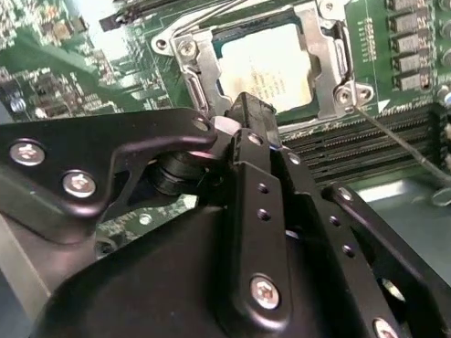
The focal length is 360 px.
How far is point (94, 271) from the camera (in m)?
0.060
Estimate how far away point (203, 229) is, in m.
0.080
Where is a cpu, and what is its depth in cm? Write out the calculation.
Pixel: (268, 68)
Edges: (221, 83), (310, 61)
Size in the image = √((310 − 221)² + (83 − 61)²) = 92 px
Actual size ≈ 4.5 cm
Distance from the camera = focal length × actual size ÷ size in the image = 360 × 4.5 ÷ 92 = 17.6 cm
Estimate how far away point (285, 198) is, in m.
0.109
